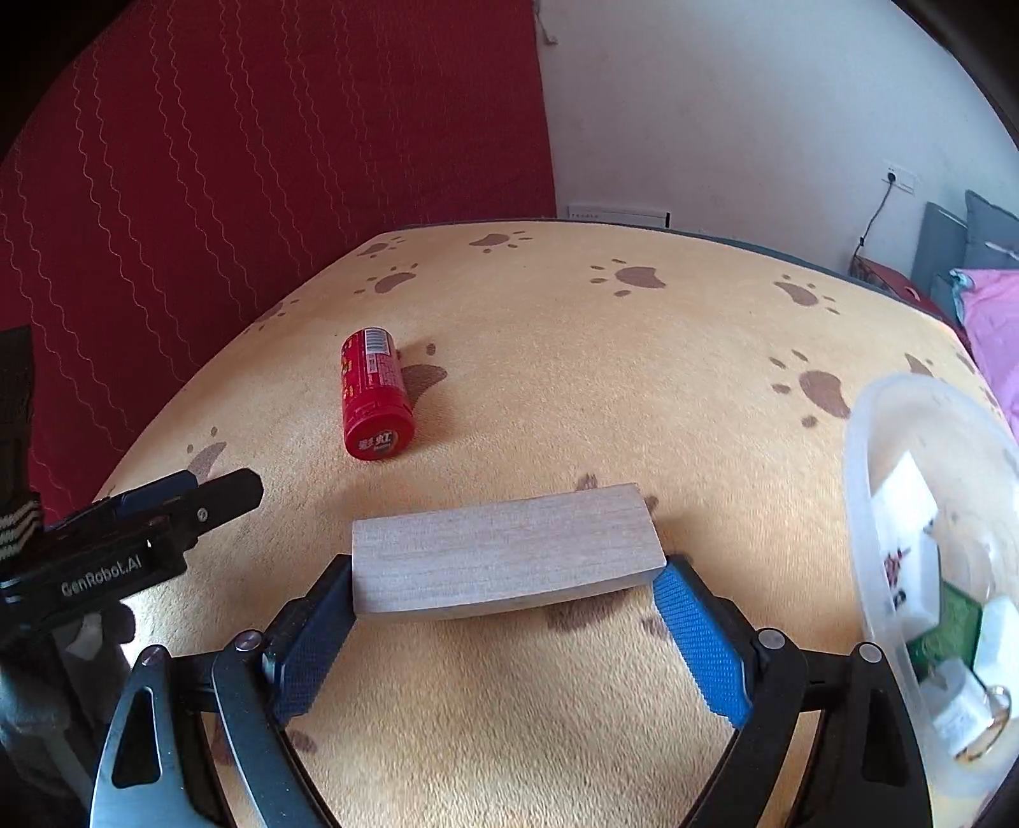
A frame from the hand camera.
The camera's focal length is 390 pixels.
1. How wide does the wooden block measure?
Roughly 1.2 inches.
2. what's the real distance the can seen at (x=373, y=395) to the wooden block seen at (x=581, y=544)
Approximately 4.6 inches.
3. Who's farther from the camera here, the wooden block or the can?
The can is deeper.
